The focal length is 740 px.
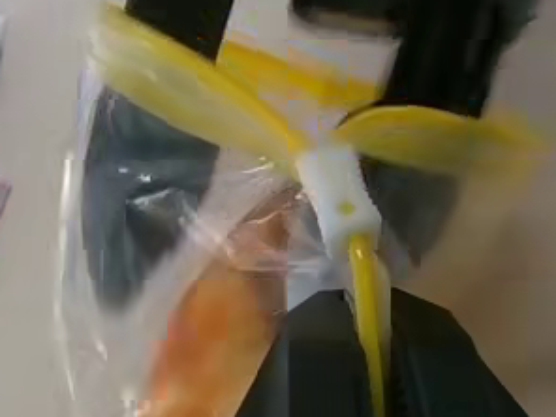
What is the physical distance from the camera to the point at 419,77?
5.23 inches

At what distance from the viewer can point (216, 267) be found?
12.7 cm

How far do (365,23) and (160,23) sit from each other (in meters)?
0.041

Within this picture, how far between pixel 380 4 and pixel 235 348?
0.071 metres

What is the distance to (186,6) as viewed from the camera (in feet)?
0.482

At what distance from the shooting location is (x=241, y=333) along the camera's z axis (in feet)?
0.399

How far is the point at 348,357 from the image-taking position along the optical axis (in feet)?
0.238

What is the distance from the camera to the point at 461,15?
0.132 metres

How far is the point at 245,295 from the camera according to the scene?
0.121 metres

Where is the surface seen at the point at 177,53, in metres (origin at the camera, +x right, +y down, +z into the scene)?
(-0.016, -0.025, 0.121)

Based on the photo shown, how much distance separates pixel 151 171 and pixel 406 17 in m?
0.056

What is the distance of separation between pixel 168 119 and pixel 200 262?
0.025 metres

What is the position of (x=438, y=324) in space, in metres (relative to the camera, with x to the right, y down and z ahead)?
(0.017, 0.012, 0.078)

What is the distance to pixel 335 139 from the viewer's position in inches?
4.13
